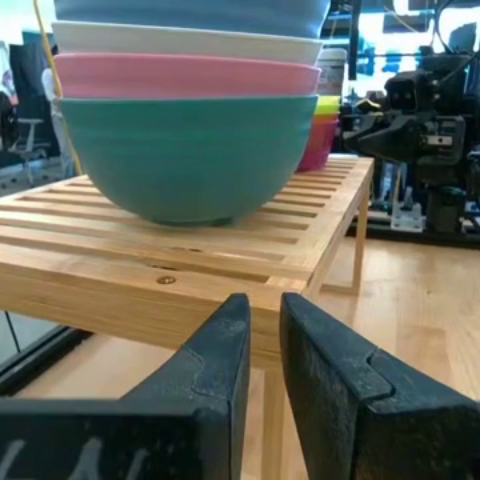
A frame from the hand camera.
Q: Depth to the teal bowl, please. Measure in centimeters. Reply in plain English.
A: Seen from the camera, the teal bowl lies at a depth of 19.7cm.
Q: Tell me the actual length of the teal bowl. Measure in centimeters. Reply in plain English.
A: The longest measurement of the teal bowl is around 11.5cm.
